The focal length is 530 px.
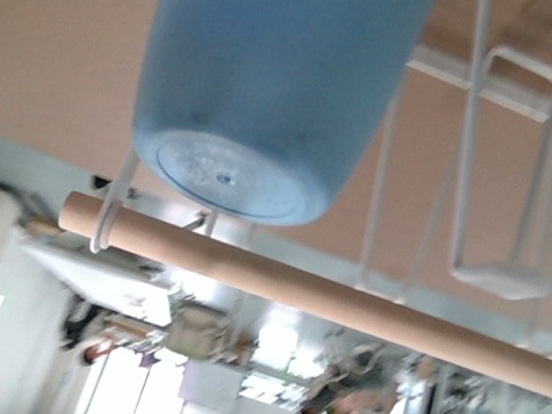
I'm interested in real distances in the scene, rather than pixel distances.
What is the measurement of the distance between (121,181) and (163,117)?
52 mm

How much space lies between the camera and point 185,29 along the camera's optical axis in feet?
0.435

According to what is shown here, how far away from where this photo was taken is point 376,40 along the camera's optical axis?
0.136m

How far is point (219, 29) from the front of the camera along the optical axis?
0.421 feet

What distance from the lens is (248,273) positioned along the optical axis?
0.176m

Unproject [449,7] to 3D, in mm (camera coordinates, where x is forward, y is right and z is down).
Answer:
(270, 85, -98)

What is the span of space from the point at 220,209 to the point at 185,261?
0.022 m

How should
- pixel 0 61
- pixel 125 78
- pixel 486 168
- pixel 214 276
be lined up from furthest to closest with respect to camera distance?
pixel 0 61 → pixel 125 78 → pixel 486 168 → pixel 214 276

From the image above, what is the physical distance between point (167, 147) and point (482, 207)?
0.375 meters

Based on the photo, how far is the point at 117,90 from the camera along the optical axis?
449mm

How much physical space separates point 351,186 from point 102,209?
344 mm

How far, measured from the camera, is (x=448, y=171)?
0.395m

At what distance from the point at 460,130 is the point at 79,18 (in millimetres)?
271

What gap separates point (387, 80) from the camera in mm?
144

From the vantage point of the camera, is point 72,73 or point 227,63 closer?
point 227,63

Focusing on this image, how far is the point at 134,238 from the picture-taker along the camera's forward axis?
17.2cm

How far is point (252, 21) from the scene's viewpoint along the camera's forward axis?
0.417 feet

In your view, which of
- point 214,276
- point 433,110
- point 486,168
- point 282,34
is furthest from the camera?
point 486,168

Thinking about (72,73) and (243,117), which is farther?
(72,73)

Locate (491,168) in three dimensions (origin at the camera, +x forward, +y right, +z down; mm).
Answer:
(394, 157, -27)

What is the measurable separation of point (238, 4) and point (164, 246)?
0.081 m

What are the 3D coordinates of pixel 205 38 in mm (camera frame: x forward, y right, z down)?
(129, -17, -40)

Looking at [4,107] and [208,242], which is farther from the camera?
[4,107]
